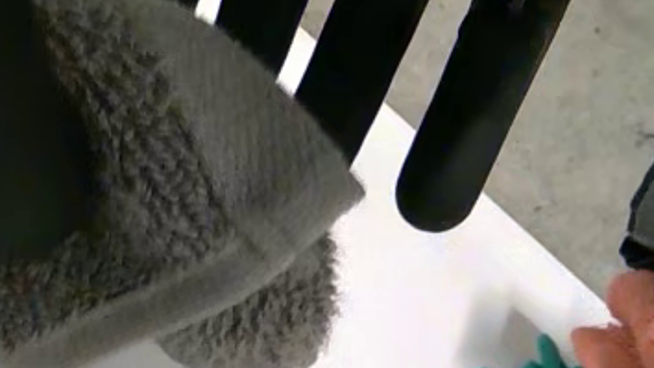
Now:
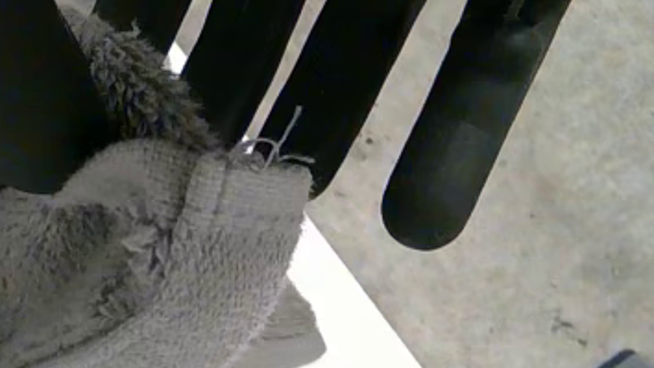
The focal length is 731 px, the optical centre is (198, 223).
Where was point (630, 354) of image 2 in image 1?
out of view
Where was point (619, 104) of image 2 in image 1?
out of view
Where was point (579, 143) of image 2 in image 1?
out of view
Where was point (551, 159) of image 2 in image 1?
out of view
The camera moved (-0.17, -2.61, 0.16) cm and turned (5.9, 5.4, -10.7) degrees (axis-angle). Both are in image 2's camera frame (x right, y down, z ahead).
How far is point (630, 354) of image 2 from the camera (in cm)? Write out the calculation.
Same point in image 1: out of view, so can't triangulate
Depth ≈ 23.7 cm
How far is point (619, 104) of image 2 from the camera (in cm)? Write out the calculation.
Same point in image 1: out of view, so can't triangulate
Depth ≈ 50.8 cm
